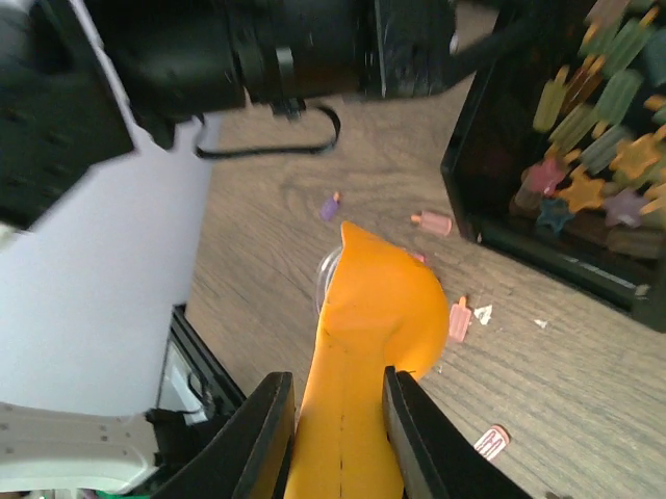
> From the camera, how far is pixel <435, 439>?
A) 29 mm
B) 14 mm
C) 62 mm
C
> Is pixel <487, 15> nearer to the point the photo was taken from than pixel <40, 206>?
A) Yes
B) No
B
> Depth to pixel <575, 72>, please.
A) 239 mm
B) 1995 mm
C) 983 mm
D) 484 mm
A
